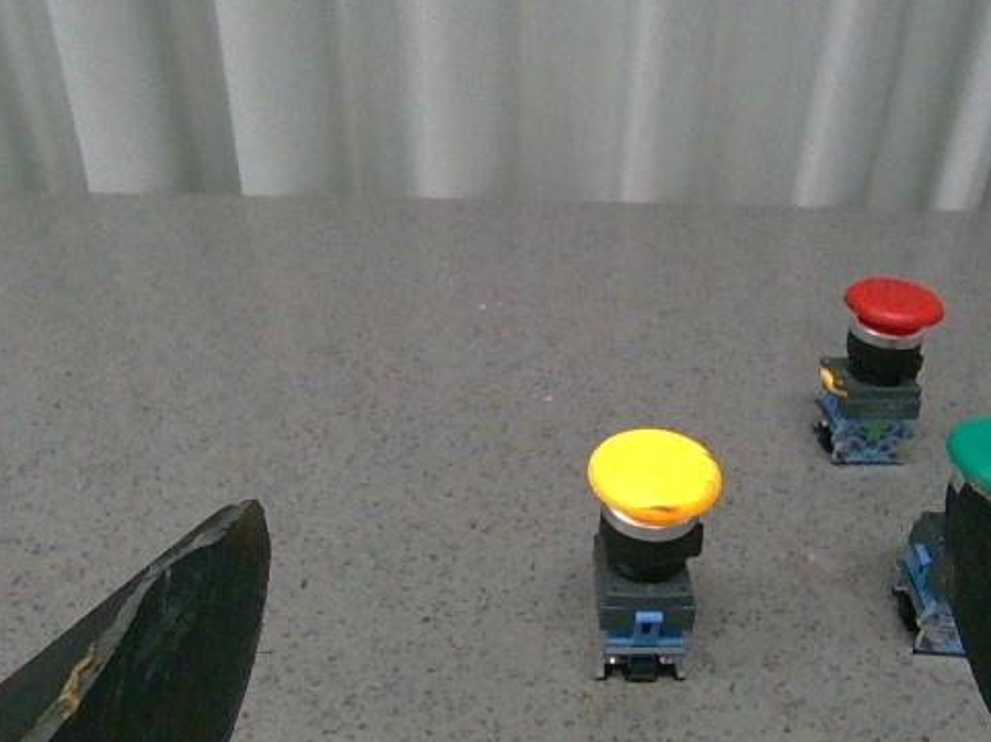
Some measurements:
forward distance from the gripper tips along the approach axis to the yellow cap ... 4.4 inches
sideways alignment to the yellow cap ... right by 1.3 inches
